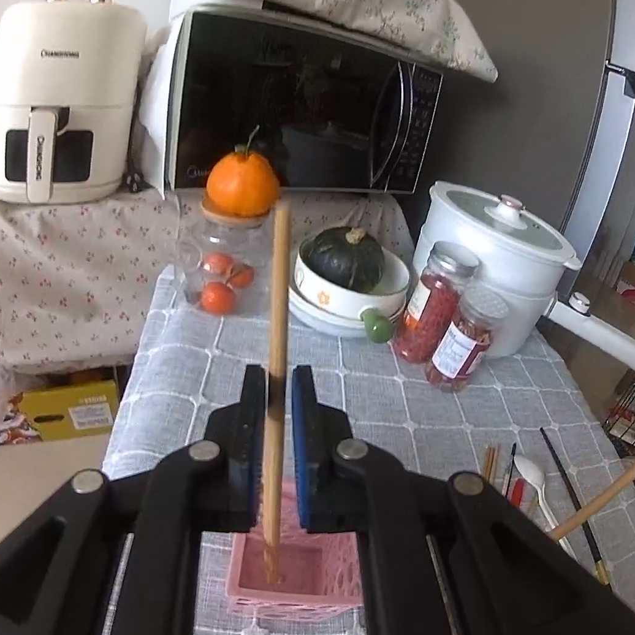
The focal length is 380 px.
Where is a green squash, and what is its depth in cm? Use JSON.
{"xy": [345, 255], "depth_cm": 43.6}
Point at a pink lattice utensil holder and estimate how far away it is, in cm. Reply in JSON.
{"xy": [318, 584], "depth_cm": 19.9}
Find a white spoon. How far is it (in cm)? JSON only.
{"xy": [529, 471], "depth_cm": 29.9}
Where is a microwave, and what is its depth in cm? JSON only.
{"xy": [342, 105], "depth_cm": 50.6}
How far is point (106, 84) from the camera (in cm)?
40.7
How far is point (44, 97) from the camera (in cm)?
36.0
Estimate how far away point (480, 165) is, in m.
0.682
